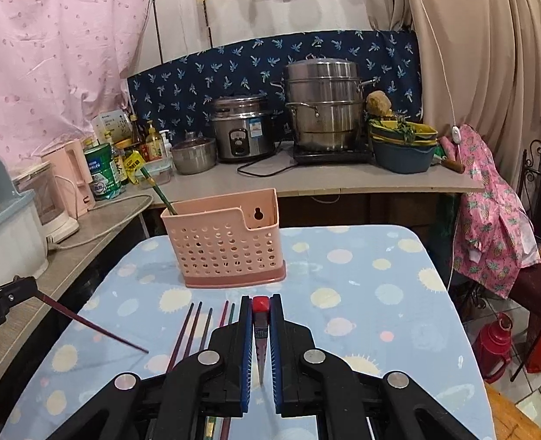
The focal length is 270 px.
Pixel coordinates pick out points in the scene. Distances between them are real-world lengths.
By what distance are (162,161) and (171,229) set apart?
2.257 feet

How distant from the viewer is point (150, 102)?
1215 millimetres

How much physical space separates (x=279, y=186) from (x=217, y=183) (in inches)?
8.91

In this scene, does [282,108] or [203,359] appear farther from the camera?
[282,108]

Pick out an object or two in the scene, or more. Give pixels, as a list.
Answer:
- bright red chopstick (261, 337)
- chair (537, 290)

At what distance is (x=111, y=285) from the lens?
0.489m

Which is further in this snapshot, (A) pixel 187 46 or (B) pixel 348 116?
(A) pixel 187 46

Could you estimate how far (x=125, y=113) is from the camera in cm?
121.0

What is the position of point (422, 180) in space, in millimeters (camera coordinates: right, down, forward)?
(468, -127, 730)

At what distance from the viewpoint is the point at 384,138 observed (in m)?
0.765

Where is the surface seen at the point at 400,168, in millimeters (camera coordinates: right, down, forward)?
(414, -170, 782)

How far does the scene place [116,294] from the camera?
0.462 m

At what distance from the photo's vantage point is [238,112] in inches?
37.56

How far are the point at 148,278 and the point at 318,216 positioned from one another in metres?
0.556

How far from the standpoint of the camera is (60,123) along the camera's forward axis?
2.440 ft

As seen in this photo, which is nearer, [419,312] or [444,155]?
[419,312]

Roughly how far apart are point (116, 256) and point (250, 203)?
0.530 metres

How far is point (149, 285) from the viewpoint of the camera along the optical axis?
18.89 inches
